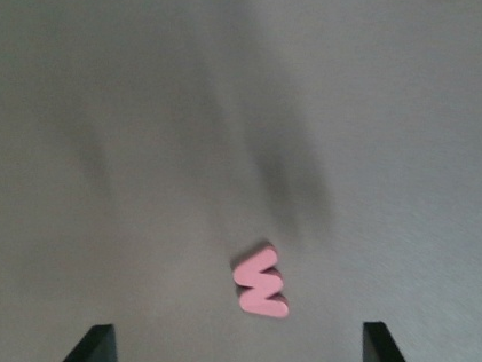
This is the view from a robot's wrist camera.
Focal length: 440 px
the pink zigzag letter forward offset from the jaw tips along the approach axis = 6.3cm
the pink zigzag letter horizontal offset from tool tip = right: 0.8cm
